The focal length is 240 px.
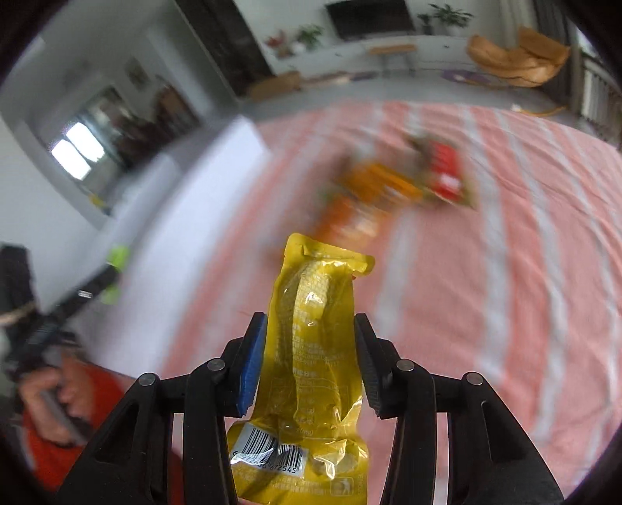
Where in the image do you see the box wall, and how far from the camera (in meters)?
[186, 217], 0.349 meters

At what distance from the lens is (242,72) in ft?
8.163

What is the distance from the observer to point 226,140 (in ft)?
1.255

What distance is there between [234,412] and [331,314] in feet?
0.213

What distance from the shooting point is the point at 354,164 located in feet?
1.104

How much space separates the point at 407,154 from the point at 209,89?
4038 mm

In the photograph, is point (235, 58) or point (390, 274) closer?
point (390, 274)

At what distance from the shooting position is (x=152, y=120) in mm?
3061

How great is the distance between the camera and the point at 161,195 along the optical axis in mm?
553

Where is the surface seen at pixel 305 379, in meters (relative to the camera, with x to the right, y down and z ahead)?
(-0.001, 0.052, 0.093)

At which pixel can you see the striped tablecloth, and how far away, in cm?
(485,272), 18.7 cm

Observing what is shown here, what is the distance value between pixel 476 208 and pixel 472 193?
0.026m

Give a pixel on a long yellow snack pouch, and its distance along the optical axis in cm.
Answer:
(317, 310), 11.3 cm

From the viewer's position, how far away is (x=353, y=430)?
0.082 metres

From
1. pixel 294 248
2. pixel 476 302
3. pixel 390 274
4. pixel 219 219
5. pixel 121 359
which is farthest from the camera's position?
pixel 219 219

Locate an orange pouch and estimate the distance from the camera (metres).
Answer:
[350, 209], 0.258 metres

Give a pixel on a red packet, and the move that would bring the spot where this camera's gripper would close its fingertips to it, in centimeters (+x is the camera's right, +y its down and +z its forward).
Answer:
(445, 175), offset (14.2, -12.2, 8.2)

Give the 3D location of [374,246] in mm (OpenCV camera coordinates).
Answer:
(71, -11, 250)

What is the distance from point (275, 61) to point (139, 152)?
9.696 ft

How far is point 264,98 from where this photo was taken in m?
2.378

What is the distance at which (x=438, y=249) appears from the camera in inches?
8.66

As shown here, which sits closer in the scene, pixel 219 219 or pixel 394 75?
pixel 219 219
